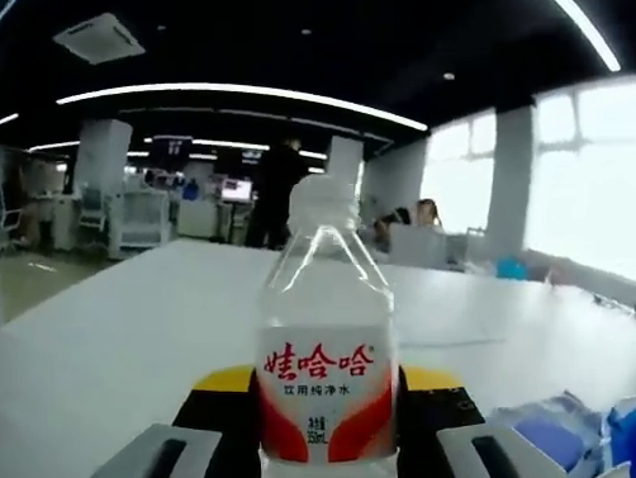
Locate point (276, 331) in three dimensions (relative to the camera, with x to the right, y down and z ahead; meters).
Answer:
(-0.013, 0.029, 0.081)

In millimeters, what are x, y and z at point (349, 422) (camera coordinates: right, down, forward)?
(10, 56, 68)

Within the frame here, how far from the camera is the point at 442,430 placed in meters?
0.052

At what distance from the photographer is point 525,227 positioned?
2181 mm

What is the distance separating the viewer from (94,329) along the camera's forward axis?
0.720ft

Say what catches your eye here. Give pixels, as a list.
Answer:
- clear water bottle (327, 358)
- blue packs (635, 443)

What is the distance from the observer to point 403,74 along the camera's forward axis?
2946mm

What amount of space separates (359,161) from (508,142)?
11.819ft

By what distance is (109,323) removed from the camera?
0.793 feet

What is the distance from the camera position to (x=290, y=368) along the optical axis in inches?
3.00

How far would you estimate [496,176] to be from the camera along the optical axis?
8.716 ft

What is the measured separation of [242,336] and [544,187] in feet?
9.644

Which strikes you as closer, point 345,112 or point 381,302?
point 381,302

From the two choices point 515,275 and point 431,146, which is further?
point 431,146

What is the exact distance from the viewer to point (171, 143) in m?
2.831

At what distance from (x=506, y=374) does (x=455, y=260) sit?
1.762m

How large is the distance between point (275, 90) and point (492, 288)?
3849 mm

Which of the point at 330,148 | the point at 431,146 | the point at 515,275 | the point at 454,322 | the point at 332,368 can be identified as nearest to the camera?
the point at 332,368
